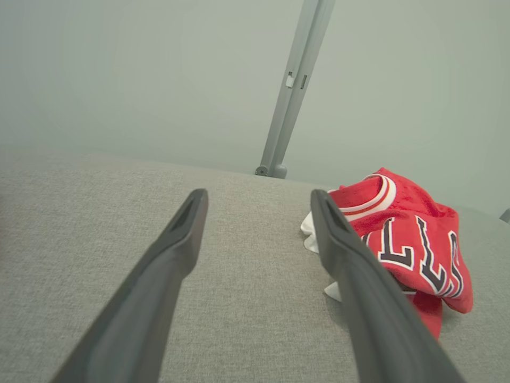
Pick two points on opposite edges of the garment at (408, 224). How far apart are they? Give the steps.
Actual span ≈ 15.3 cm
Edges: (371, 175), (471, 309)
Apparent span = √((471 − 371)² + (309 − 175)²) = 167 px
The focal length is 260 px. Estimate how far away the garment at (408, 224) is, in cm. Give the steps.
Distance from the camera = focal length × actual span / apparent span = 260 × 15.3 / 167 = 23.8 cm
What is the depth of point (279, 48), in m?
0.603
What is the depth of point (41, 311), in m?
0.185
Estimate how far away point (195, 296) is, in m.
0.223
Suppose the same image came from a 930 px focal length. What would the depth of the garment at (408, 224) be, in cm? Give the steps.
Distance from the camera = focal length × actual span / apparent span = 930 × 15.3 / 167 = 85.2 cm
